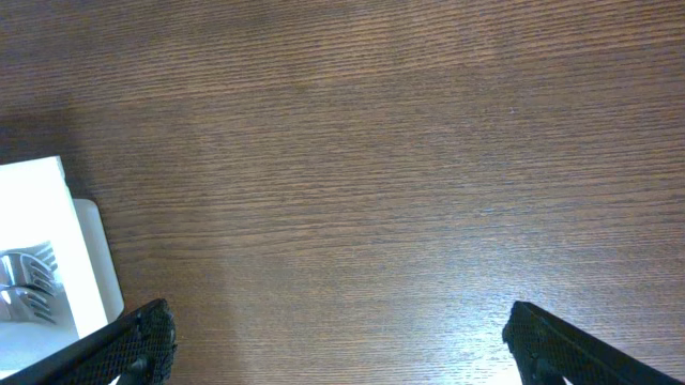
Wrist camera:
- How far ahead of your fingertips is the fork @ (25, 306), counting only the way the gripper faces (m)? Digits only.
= 0.106
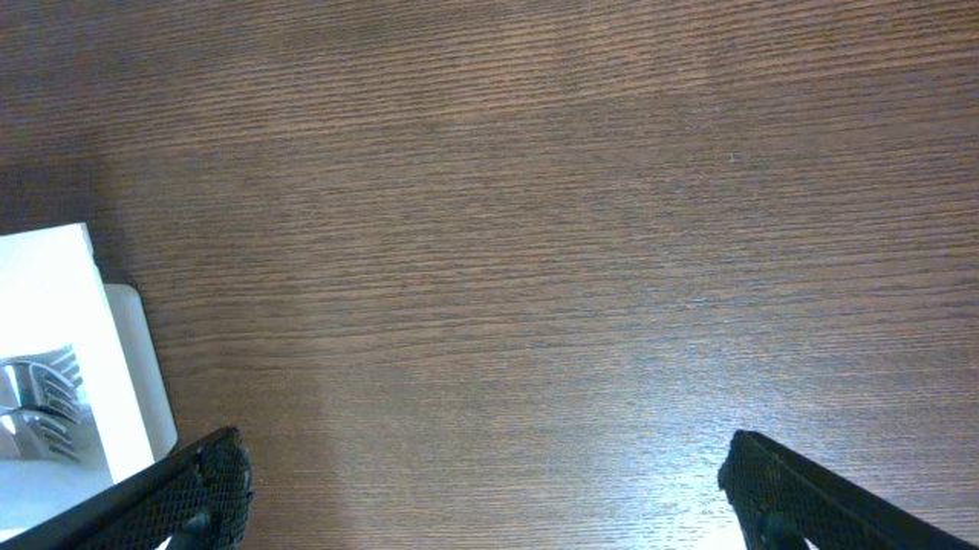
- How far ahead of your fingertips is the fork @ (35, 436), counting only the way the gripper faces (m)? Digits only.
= 0.106
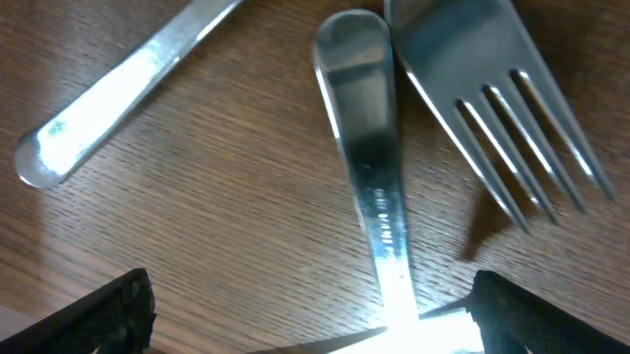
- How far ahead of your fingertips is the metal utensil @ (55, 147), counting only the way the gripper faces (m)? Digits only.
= 0.038
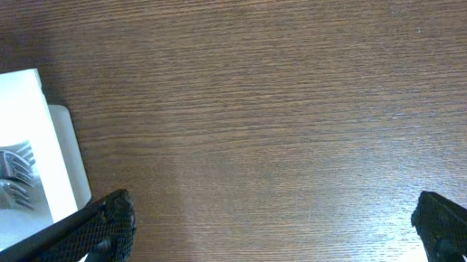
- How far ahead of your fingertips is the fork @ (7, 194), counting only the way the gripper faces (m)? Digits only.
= 0.106
